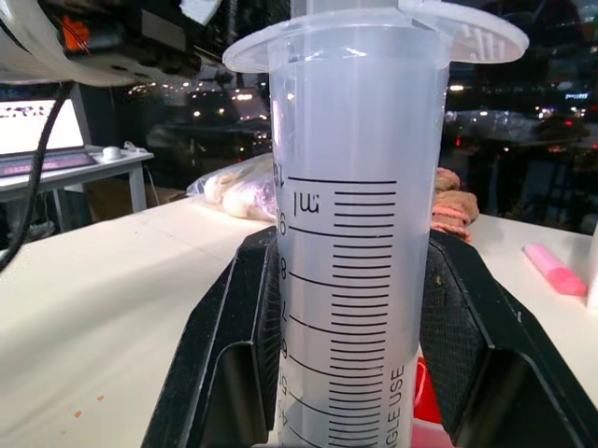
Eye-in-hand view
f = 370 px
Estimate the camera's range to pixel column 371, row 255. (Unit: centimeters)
7
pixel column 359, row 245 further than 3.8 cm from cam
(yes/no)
yes
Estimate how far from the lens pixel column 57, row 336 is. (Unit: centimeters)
36
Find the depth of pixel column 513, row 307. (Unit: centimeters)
6
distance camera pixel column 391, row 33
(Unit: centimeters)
6
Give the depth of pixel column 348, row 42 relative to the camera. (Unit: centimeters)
6
